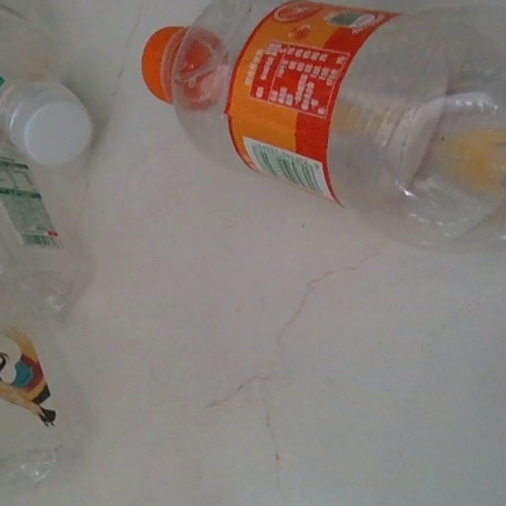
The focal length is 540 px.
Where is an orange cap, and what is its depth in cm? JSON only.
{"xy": [162, 48], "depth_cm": 20.5}
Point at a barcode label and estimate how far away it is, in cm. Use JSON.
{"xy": [301, 170], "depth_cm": 15.7}
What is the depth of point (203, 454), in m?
0.259
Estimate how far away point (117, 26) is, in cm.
28.3
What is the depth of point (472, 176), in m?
0.127
